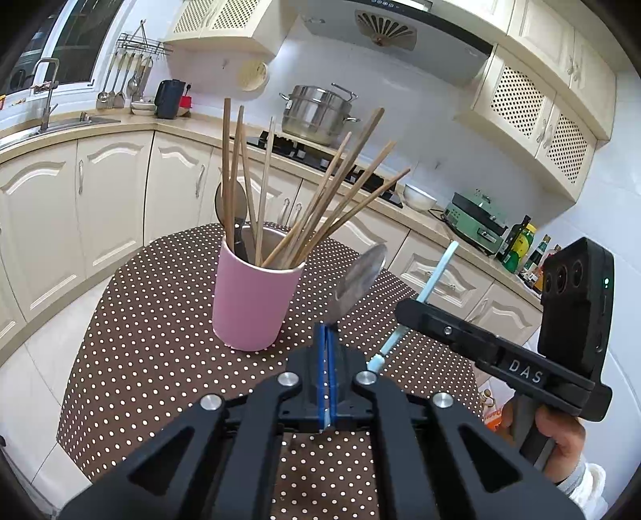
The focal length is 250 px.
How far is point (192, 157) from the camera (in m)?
0.87
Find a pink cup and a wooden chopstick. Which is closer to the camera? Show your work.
Pink cup: at (252, 297), depth ≈ 20.7 cm
Wooden chopstick: at (305, 251), depth ≈ 23.1 cm
Depths: 20.7 < 23.1
Closer: pink cup
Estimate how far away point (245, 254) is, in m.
0.23
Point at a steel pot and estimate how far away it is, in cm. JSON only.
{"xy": [317, 114], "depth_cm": 89.5}
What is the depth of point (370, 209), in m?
0.81
